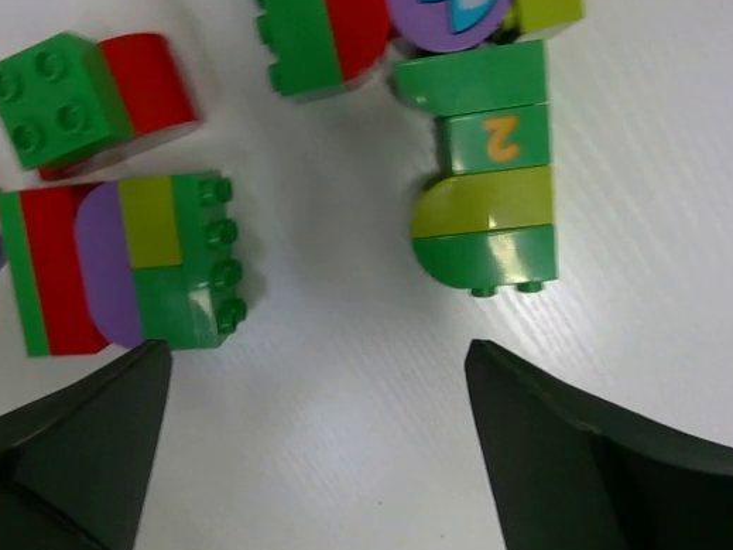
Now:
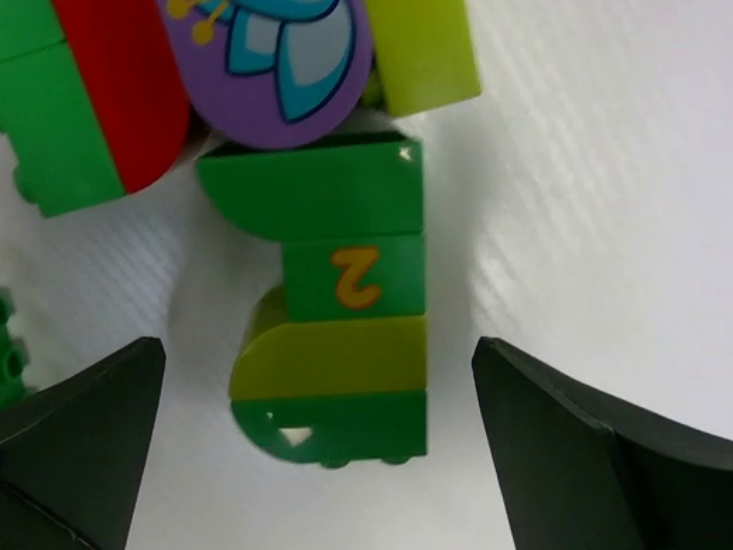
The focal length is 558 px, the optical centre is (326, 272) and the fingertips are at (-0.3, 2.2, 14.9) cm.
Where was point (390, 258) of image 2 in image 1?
[526, 123]
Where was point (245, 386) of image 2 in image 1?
[421, 227]
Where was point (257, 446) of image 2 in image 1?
[430, 274]
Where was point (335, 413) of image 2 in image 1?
[486, 246]
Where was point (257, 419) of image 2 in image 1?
[430, 252]
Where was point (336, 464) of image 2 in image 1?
[486, 291]
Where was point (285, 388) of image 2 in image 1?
[450, 226]
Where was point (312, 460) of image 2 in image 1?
[469, 286]
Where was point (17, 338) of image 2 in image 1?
[229, 218]
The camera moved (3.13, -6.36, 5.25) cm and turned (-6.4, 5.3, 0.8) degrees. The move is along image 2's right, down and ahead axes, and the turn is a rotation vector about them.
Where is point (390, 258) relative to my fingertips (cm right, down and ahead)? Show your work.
In image 1: (526, 123)
Lens distortion: small
Without the rotation = (526, 123) rotated by (6.4, -5.3, -0.8) degrees = (473, 57)
Shift in y = 57 - 258 = -201 px
Pixels from centre = 57 - 272 = -215 px
Depth = (focal length * move down - pixels from centre * move ahead) / shift = (558 * (-6.36) - (-215) * 5.25) / (-201) = (-3548.88 - (-1128.75)) / (-201) = -2420.13 / (-201) = 12.0 cm
Right of the camera = (x - centre x) * depth / focal length = (390 - 326) * 12.0 / 558 = 1.4 cm
Down from the camera = (y - centre y) * depth / focal length = (258 - 272) * 12.0 / 558 = -0.3 cm
Offset = (right, down, depth) - fingertips = (1.4, -0.3, 12.0) - (-0.3, 2.2, 14.9) = (1.7, -2.5, -2.9) cm
Between the fingers? no
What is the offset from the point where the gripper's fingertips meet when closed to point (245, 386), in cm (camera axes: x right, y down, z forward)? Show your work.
In image 1: (421, 227)
Lens distortion: small
Without the rotation = (421, 227) rotated by (6.4, -5.3, -0.8) degrees = (368, 163)
Shift in y = 163 - 386 = -223 px
Pixels from centre = 163 - 272 = -109 px
Depth = (focal length * move down - pixels from centre * move ahead) / shift = (558 * (-6.36) - (-109) * 5.25) / (-223) = (-3548.88 - (-572.25)) / (-223) = -2976.63 / (-223) = 13.3 cm
Right of the camera = (x - centre x) * depth / focal length = (245 - 326) * 13.3 / 558 = -1.9 cm
Down from the camera = (y - centre y) * depth / focal length = (386 - 272) * 13.3 / 558 = 2.7 cm
Offset = (right, down, depth) - fingertips = (-1.9, 2.7, 13.3) - (-0.3, 2.2, 14.9) = (-1.6, 0.5, -1.6) cm
Between the fingers? yes
